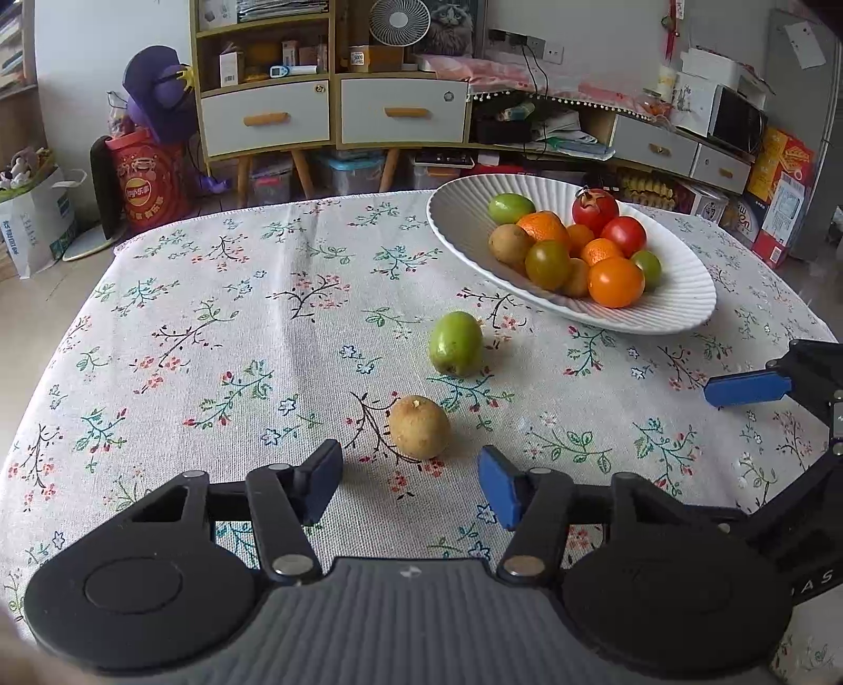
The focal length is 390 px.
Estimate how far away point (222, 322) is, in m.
0.220
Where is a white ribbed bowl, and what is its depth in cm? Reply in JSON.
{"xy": [680, 311], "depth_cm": 19.3}
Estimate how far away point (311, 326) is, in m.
0.216
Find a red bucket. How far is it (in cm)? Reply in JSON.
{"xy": [150, 179], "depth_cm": 90.7}
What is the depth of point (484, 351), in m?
0.210
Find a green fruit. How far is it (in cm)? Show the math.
Location: (456, 343)
Opposite edges: (453, 375), (459, 310)
Apparent size = √((459 − 453)² + (375 − 310)²) = 65 px
True size ≈ 3.3 cm
Distance = focal length × true size ÷ apparent size = 390 × 3.3 ÷ 65 = 19.8 cm
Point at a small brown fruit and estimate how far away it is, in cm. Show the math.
Location: (419, 427)
Opposite edges: (388, 417), (449, 438)
Apparent size = √((449 − 388)² + (438 − 417)²) = 65 px
True size ≈ 2.6 cm
Distance = focal length × true size ÷ apparent size = 390 × 2.6 ÷ 65 = 15.6 cm
